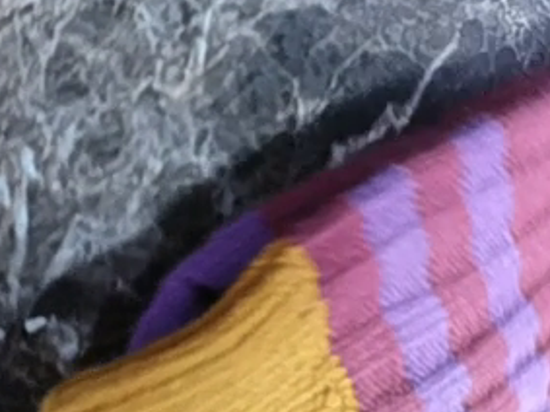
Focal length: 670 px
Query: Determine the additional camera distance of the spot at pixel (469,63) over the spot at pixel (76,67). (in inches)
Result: 1.2 inches.
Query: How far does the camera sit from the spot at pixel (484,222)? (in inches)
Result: 4.2 inches.
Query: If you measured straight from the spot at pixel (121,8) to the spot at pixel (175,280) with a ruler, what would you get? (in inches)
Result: 1.6 inches.
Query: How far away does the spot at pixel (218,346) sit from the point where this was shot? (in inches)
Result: 3.2 inches.
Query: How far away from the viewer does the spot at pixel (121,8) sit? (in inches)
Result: 3.6 inches.
